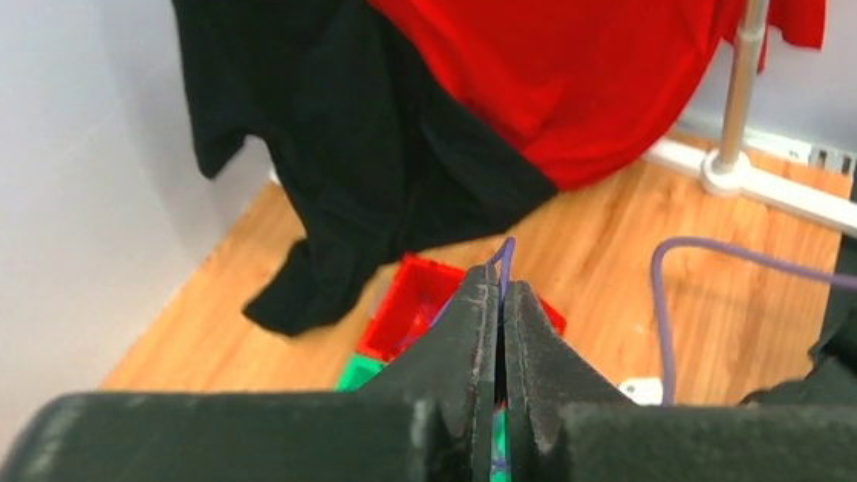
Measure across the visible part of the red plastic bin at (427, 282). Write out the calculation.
Actual size ≈ 11.5 cm
Opposite edges: (383, 361), (436, 261)
Size in the image = sqrt((436 - 383)^2 + (361 - 261)^2) = 113 px
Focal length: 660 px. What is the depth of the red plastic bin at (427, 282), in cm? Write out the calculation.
Distance from the camera = focal length * actual size / size in the image = 660 * 11.5 / 113 = 67.2 cm
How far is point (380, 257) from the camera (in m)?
0.754
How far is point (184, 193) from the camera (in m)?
0.771
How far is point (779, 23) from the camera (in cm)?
69.5
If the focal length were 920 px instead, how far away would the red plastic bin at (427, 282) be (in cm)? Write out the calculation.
Distance from the camera = focal length * actual size / size in the image = 920 * 11.5 / 113 = 93.6 cm
